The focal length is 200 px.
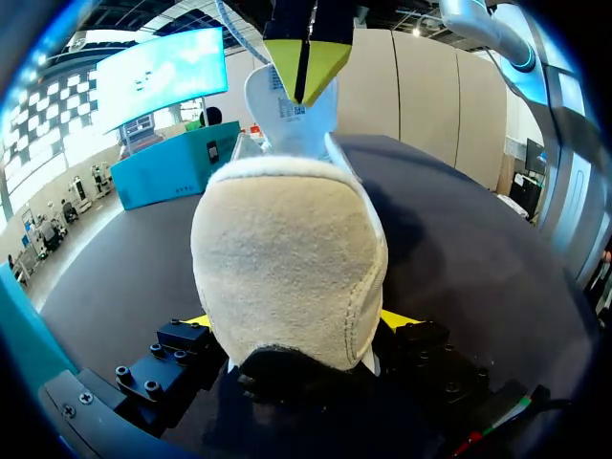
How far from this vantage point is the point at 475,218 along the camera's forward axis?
22.3 cm

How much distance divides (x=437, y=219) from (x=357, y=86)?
2.079 m

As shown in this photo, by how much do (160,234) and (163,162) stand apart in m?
0.193

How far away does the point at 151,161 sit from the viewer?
1.116 feet

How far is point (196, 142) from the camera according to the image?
362 millimetres

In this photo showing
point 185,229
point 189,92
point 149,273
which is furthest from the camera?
point 189,92

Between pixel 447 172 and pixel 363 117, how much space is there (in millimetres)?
1808

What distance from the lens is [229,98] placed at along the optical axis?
2.007 metres

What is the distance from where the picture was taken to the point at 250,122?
7.210 feet

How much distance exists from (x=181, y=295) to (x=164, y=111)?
3526 millimetres

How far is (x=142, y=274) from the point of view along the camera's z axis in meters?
0.190

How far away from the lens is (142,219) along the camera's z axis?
1.101ft

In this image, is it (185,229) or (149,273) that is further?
(185,229)

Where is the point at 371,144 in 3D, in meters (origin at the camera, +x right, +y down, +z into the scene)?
(0.251, -0.333, 0.672)

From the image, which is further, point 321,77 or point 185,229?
point 185,229

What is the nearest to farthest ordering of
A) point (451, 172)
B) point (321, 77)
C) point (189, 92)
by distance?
1. point (321, 77)
2. point (451, 172)
3. point (189, 92)

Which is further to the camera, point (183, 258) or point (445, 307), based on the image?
point (183, 258)

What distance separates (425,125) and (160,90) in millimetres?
2487

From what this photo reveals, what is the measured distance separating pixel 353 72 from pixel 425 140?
1.075 metres

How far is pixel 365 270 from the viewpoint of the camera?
0.055m

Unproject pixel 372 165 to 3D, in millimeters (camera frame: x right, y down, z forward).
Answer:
(161, -161, 439)

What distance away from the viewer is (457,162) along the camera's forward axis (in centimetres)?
182.8

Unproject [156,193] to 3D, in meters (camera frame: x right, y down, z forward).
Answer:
(-0.359, -0.099, 0.389)
